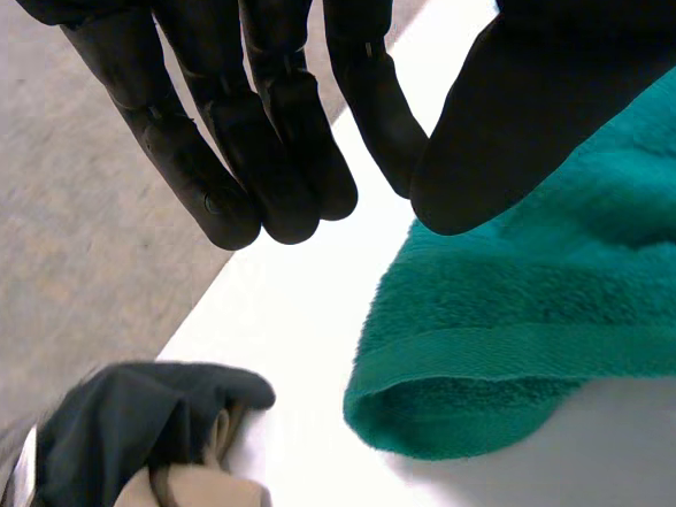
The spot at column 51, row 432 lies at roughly 228 millimetres from the camera.
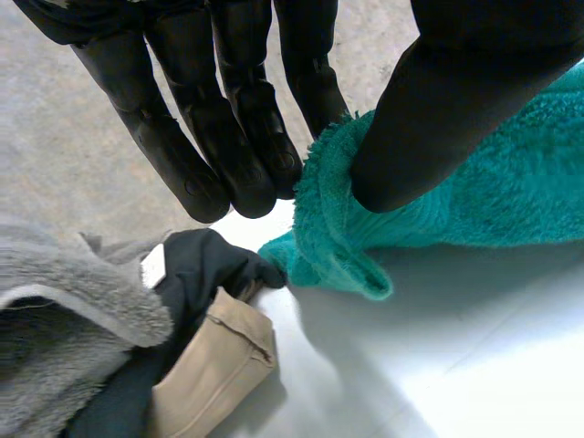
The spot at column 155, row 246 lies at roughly 339 millimetres from the camera.
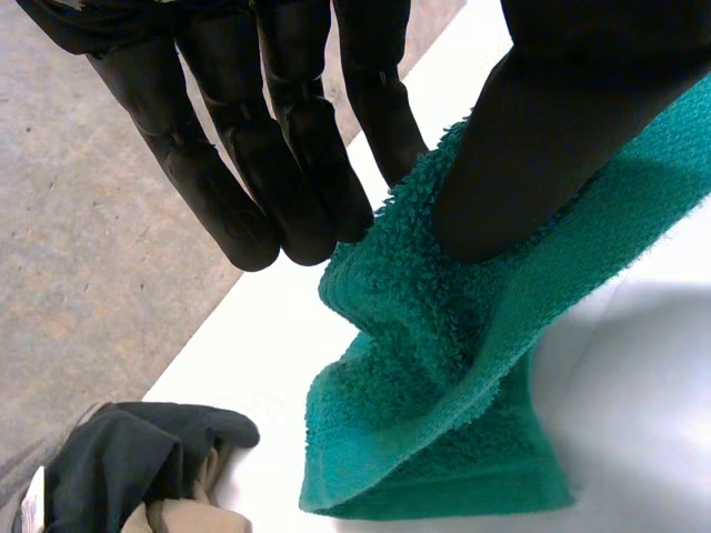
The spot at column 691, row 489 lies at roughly 141 millimetres from the camera.
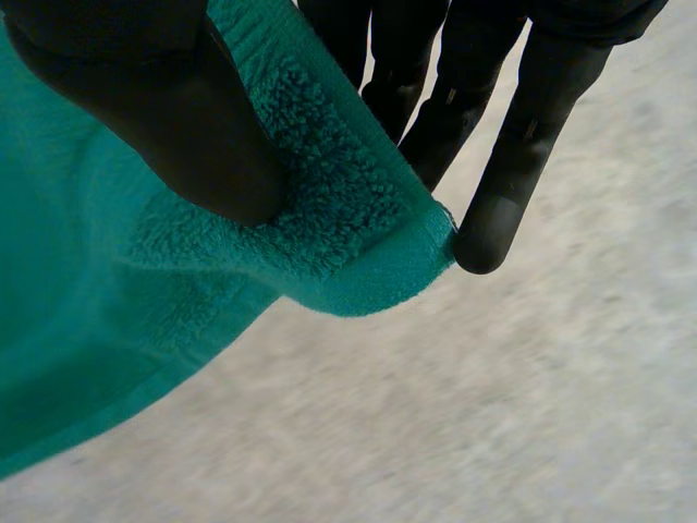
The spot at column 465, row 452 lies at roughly 605 millimetres from the camera.
